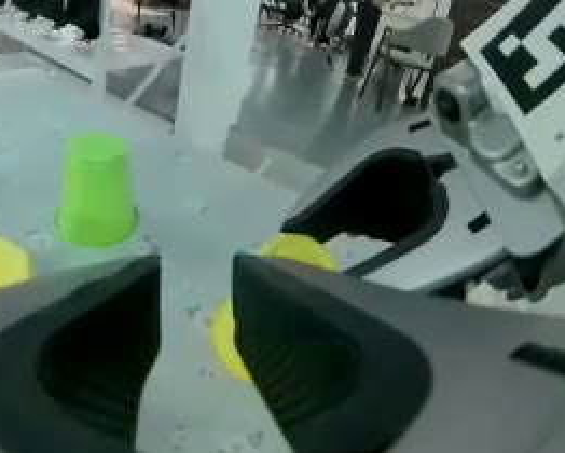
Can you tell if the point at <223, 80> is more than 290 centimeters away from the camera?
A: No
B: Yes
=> A
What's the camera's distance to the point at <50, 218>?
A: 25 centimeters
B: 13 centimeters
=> A
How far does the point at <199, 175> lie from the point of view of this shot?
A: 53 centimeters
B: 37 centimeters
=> B
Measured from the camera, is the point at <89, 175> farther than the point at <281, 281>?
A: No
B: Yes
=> B
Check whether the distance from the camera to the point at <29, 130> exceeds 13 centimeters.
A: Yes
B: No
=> A
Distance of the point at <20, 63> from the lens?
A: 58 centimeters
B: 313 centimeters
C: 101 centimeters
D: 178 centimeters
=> D
